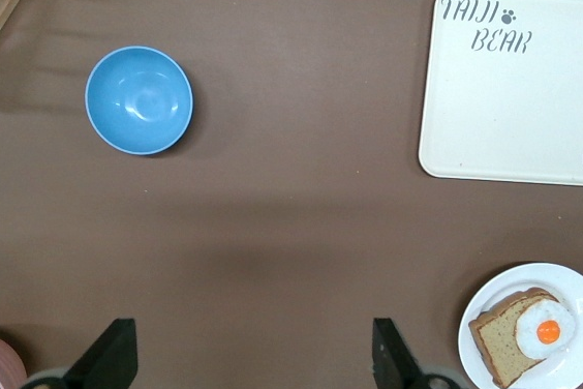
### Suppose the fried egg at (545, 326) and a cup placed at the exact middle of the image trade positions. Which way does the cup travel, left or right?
right

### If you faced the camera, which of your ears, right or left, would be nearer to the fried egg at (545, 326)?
left

